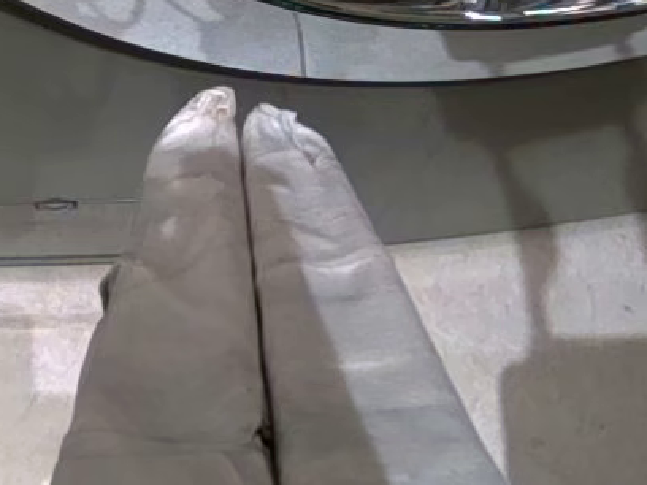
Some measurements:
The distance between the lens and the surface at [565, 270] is 76.7 cm.
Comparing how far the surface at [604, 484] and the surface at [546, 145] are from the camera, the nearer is the surface at [546, 145].
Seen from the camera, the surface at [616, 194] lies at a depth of 70.9 cm.
